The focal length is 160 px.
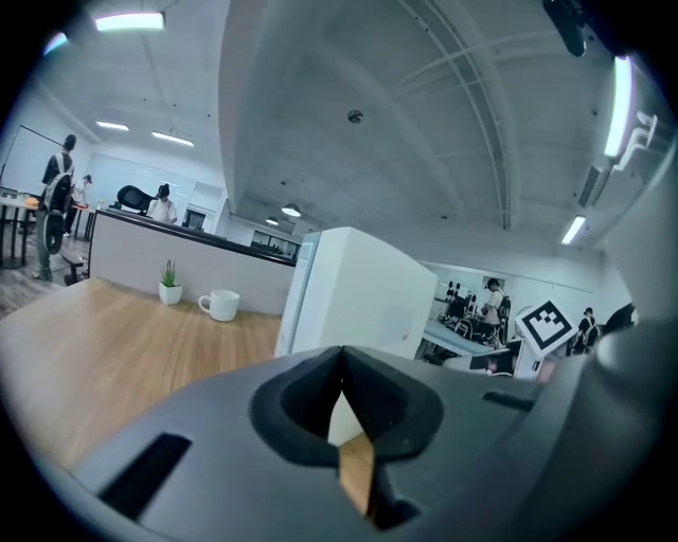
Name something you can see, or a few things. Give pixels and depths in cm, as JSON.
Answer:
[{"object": "white box", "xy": [366, 291], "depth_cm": 16.7}]

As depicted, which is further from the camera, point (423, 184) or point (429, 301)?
point (423, 184)

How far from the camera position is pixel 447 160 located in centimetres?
227.1

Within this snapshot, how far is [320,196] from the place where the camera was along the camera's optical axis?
16.013 feet

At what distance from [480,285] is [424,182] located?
12.627ft

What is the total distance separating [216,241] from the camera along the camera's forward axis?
20.88 inches

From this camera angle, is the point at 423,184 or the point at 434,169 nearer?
the point at 434,169

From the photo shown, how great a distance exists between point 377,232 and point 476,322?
211.68 inches

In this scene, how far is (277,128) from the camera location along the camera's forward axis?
95.01 inches

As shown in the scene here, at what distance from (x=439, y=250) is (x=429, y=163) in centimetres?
285.8

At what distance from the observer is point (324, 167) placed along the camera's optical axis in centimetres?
350.1

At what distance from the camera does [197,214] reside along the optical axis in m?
3.607

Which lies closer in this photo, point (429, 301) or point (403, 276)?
point (403, 276)

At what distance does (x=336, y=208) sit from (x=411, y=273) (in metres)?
5.650

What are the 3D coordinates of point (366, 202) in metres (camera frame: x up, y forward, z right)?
(2.061, 4.706, 0.819)

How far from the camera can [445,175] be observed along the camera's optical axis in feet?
8.699

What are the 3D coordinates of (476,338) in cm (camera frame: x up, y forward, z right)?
(-58.3, 103.6, 114.6)

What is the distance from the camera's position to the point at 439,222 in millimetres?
4471
